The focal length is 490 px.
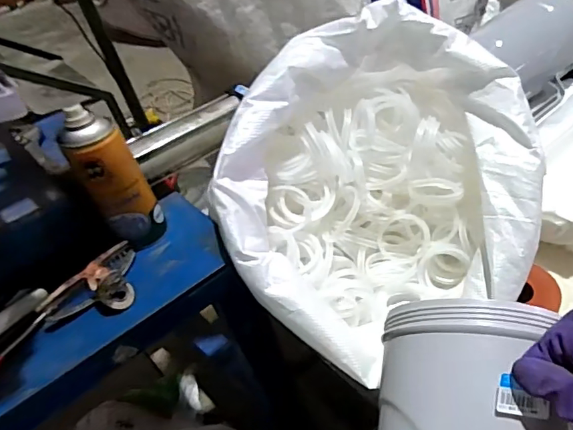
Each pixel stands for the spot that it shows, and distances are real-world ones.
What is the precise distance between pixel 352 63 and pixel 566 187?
0.32 meters

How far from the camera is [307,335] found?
47.5 centimetres

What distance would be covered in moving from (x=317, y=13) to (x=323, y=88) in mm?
254

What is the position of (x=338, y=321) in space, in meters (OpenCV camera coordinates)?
(0.056, 0.110, 0.493)

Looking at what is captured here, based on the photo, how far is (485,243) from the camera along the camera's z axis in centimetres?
47.4

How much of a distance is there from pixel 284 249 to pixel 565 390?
12.98 inches

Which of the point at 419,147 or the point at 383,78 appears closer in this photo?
the point at 419,147

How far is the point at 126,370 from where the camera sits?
45.20 inches

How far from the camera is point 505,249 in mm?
460

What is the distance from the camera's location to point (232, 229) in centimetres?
48.7

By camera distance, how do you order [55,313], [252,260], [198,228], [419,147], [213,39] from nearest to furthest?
1. [252,260]
2. [419,147]
3. [55,313]
4. [198,228]
5. [213,39]

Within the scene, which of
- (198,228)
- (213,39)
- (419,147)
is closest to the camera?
(419,147)

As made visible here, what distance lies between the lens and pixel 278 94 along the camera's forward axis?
0.53 meters

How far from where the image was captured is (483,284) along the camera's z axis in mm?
474

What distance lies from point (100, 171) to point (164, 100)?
2.05 metres

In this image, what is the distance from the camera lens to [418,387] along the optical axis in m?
0.34

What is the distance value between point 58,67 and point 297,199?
7.554ft

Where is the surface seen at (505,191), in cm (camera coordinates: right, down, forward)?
(22.6, -2.5, 47.2)

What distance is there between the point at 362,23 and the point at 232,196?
24.0 centimetres

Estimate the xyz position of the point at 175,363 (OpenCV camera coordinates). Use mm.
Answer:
(-280, 398, 1353)

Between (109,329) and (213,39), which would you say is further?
(213,39)

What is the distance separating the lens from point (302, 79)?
54.3cm

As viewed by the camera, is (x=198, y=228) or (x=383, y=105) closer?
(x=383, y=105)
